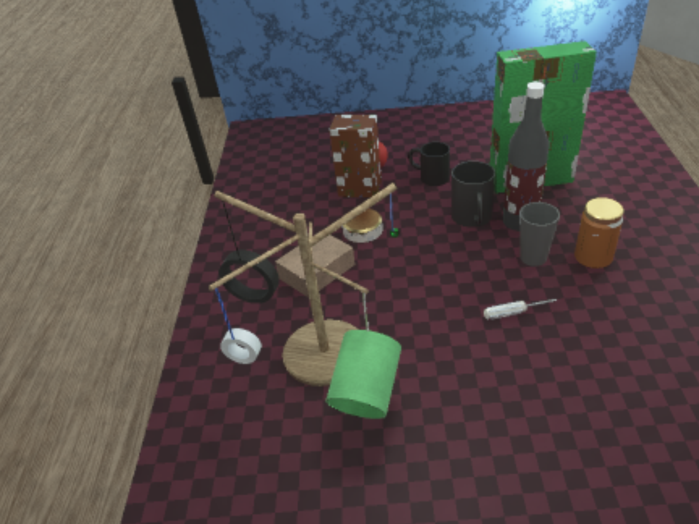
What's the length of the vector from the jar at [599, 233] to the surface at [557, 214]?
0.08m.
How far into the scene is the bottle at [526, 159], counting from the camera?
1.17m.
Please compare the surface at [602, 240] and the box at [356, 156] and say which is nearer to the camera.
The surface at [602, 240].
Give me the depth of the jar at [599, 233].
1.11m.
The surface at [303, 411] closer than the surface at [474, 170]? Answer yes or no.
Yes.
